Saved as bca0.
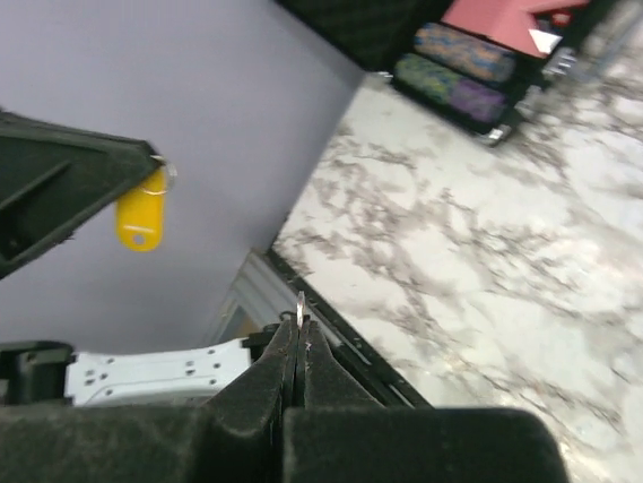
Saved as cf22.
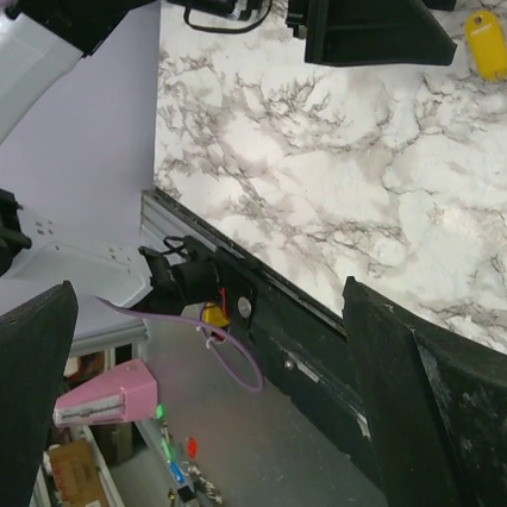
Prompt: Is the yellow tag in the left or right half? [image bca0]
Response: left

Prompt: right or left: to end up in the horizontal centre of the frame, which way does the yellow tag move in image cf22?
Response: left

